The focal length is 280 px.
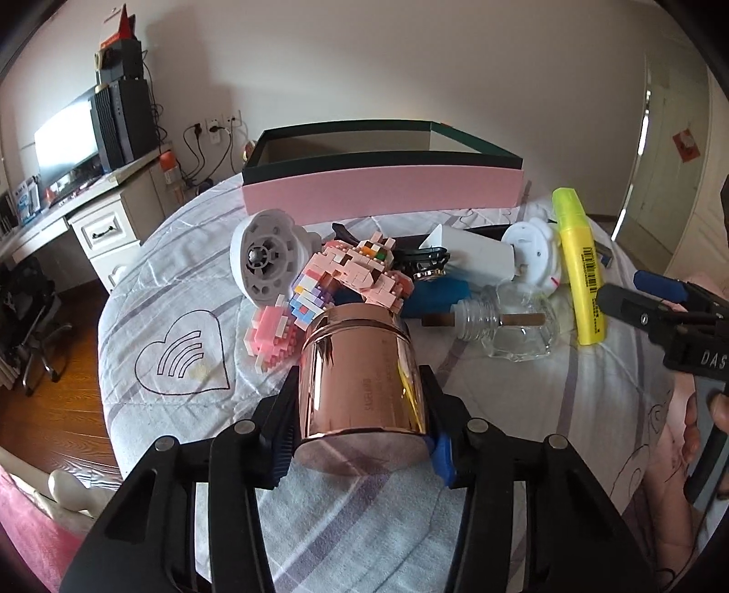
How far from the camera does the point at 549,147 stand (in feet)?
4.56

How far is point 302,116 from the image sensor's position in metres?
1.09

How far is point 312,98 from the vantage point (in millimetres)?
1039

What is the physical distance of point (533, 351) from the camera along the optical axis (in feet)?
0.41

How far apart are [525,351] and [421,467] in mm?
81

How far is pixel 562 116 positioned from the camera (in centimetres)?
123.0

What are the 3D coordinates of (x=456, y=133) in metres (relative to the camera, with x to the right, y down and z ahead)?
(0.144, -0.243, 0.341)

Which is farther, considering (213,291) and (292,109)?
(292,109)

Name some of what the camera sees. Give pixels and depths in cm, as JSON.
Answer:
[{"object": "table", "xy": [182, 256], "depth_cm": 20.4}, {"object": "can", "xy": [362, 379], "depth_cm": 8.2}]

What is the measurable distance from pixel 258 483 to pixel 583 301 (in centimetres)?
18.5

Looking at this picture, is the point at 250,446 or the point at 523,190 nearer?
the point at 250,446

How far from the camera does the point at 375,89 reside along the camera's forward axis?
1060 millimetres

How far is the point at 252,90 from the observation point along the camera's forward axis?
0.94m

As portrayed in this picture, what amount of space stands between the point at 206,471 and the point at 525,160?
2.05 m

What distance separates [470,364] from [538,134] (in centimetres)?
199.7

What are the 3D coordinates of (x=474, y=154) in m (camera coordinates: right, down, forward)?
(0.111, -0.138, 0.224)

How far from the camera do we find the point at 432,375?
100 millimetres

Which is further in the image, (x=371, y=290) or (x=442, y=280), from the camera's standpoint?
(x=442, y=280)
